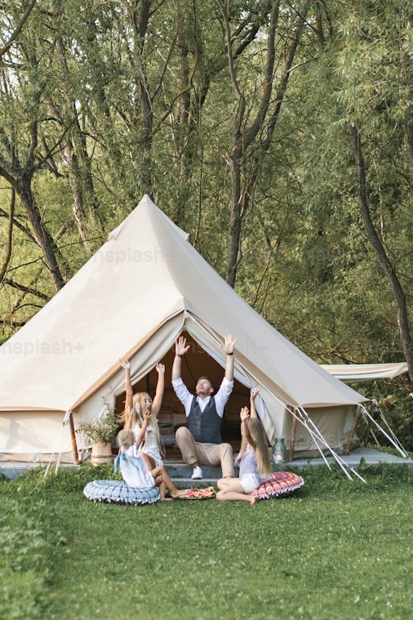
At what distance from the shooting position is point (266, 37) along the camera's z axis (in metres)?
18.1

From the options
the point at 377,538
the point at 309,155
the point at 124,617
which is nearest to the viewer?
the point at 124,617

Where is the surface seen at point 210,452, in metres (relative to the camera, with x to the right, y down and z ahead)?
(0.03, 1.17, 9.43)

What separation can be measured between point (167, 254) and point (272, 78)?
5.16 meters

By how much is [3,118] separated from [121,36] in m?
1.89

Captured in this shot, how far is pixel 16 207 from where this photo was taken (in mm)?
17971

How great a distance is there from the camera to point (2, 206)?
60.2 ft

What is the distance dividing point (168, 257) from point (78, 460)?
2256mm

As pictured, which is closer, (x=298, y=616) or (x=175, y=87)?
(x=298, y=616)

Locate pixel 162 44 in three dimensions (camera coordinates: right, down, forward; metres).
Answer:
(-0.62, -3.78, 15.54)

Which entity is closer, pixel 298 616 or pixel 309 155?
pixel 298 616

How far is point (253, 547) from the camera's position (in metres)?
6.59

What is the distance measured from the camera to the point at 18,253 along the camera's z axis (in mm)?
18702

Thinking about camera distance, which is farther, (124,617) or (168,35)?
(168,35)

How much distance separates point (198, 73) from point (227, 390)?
7899 millimetres

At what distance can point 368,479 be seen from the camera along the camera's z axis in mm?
9410

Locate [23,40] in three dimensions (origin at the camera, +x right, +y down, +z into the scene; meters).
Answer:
(-2.37, -3.48, 14.02)

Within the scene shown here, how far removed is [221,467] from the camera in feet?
30.2

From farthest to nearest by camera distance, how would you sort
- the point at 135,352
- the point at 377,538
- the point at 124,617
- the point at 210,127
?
the point at 210,127 → the point at 135,352 → the point at 377,538 → the point at 124,617

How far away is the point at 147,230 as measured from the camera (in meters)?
11.0

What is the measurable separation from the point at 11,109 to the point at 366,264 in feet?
20.0

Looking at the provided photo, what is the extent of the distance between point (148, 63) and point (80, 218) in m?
2.36

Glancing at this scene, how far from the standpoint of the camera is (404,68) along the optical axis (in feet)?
37.1
